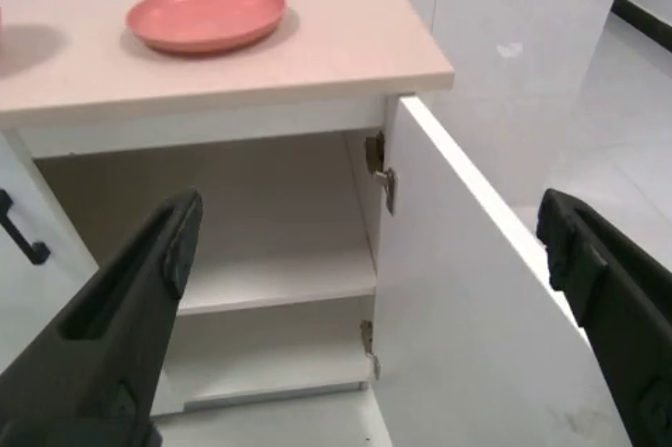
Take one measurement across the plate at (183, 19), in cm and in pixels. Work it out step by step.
Real size ≈ 16.7 cm
Opposite edges: (126, 19), (282, 19)
Size in pixels = 282 - 126 = 156 px
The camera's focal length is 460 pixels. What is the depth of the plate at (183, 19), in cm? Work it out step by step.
Distance from the camera = focal length * real size / size in pixels = 460 * 16.7 / 156 = 49.2 cm
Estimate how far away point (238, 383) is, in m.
0.85
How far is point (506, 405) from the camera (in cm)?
35.9
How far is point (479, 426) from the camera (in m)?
0.42
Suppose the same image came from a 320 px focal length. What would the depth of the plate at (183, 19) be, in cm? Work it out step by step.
Distance from the camera = focal length * real size / size in pixels = 320 * 16.7 / 156 = 34.3 cm
